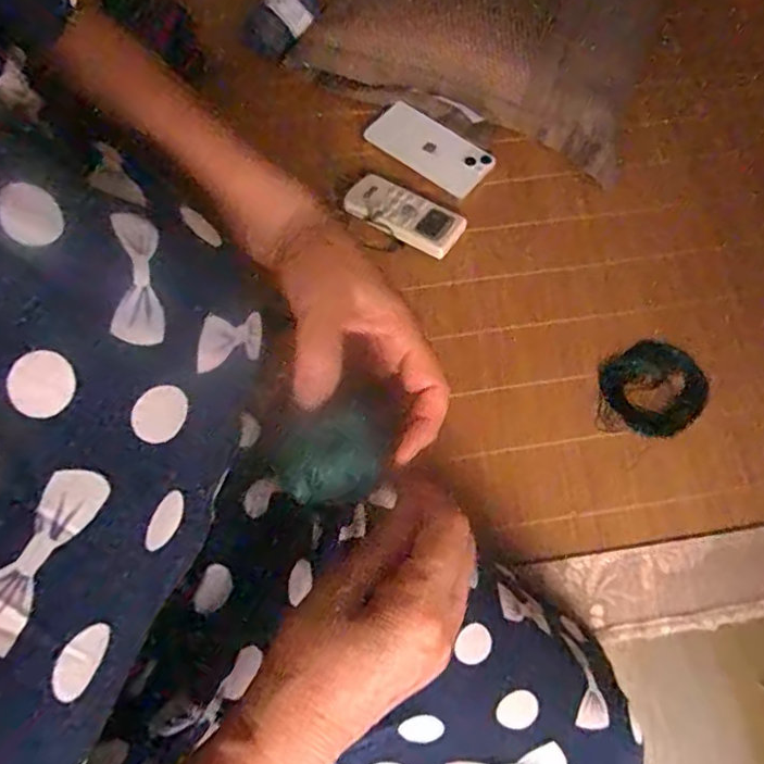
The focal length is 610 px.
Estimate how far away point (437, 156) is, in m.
0.684
